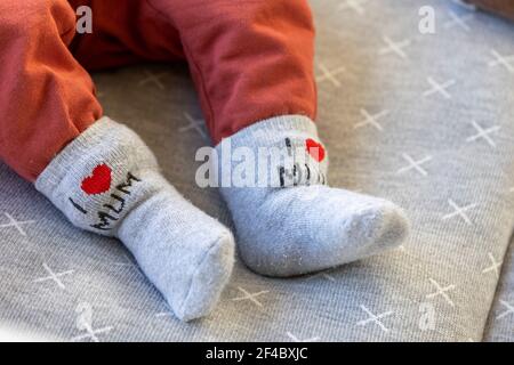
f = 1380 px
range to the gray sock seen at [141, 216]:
69 cm
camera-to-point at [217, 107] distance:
74 cm
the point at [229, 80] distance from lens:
73 cm
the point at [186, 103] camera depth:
79 cm
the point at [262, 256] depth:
70 cm
